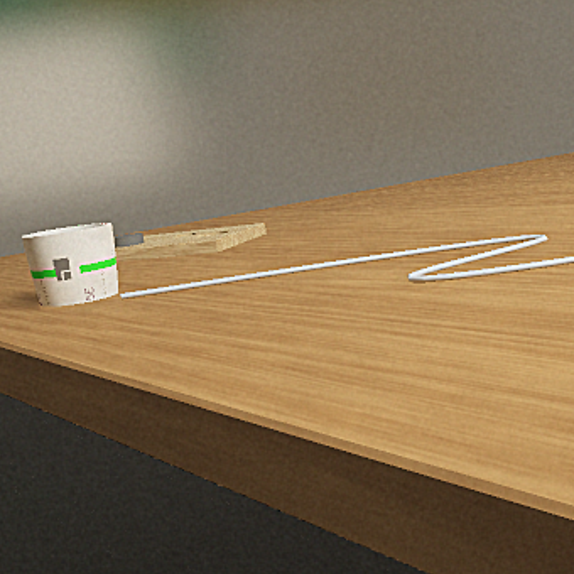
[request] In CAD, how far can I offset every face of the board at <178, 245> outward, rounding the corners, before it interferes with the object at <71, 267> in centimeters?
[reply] 15 cm.
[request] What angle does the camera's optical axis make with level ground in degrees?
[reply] 9 deg.
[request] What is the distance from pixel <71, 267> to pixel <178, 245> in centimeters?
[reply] 20 cm.
